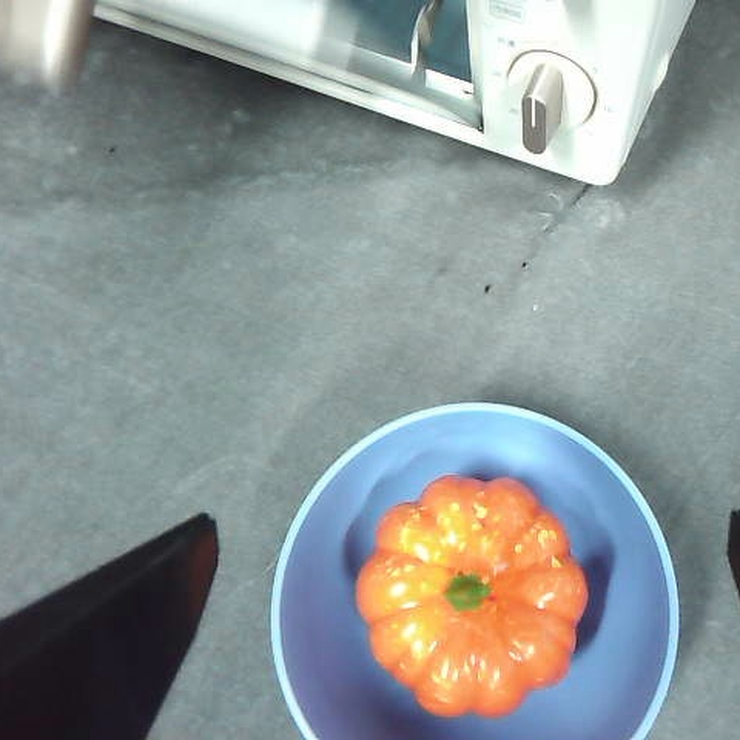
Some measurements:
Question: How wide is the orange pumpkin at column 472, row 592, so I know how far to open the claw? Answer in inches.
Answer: ~3.0 inches.

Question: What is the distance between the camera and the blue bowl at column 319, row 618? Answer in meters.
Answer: ~0.256 meters.

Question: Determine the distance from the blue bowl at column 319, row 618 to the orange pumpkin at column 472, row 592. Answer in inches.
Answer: ~2.6 inches.

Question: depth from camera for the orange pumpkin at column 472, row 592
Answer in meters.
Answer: ~0.228 meters.

